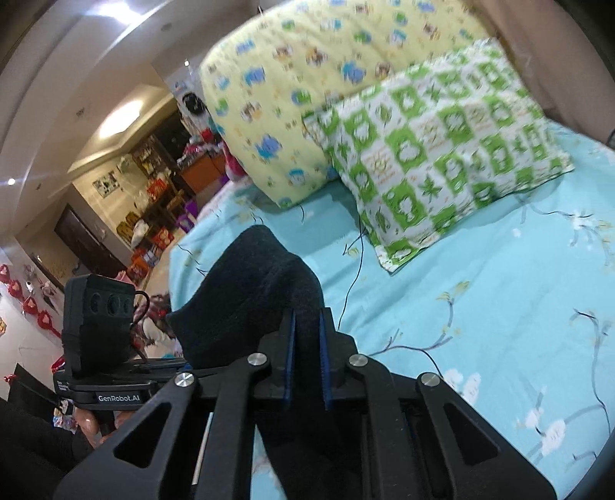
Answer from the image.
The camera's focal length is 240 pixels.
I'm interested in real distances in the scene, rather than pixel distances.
point-to-point distance the spot at (x=400, y=417)–the spot at (x=281, y=184) - 33.6 centimetres
real distance the spot at (x=135, y=270) to the spot at (x=202, y=128) - 263.0 centimetres
further back: the spot at (x=135, y=270) or the spot at (x=400, y=417) - the spot at (x=135, y=270)
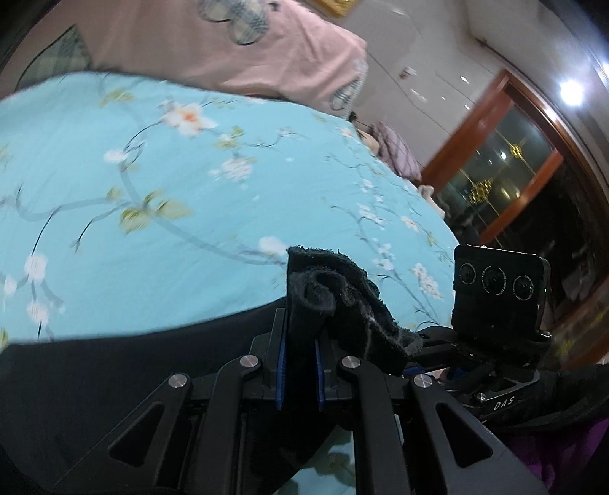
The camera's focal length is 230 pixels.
point-to-point distance the spot at (x=145, y=99)–the spot at (x=376, y=342) - 46.7 centimetres
real distance the spot at (x=268, y=98) to the spot at (x=336, y=157) - 26.4 centimetres
further back: the spot at (x=336, y=157) or the spot at (x=376, y=342) - the spot at (x=336, y=157)
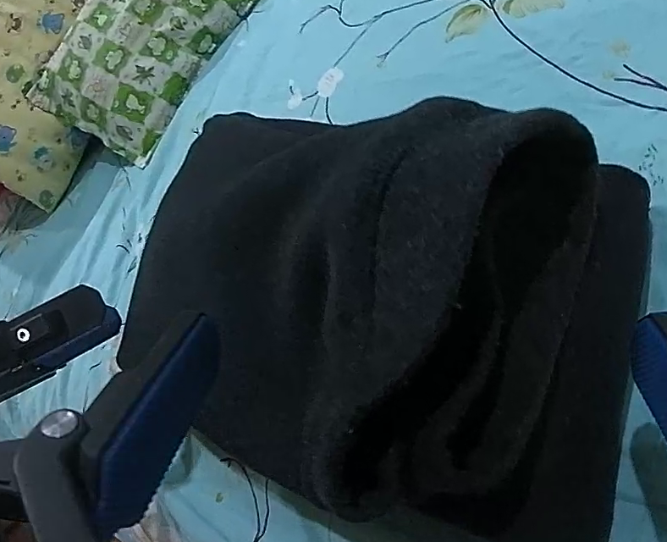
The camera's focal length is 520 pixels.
point-to-point distance the spot at (x=658, y=234)–the spot at (x=250, y=140) - 18.5 centimetres
real distance the spot at (x=360, y=211) to the spot at (x=398, y=318) - 3.2 centimetres
further back: the spot at (x=108, y=0) or the spot at (x=398, y=318) - the spot at (x=108, y=0)
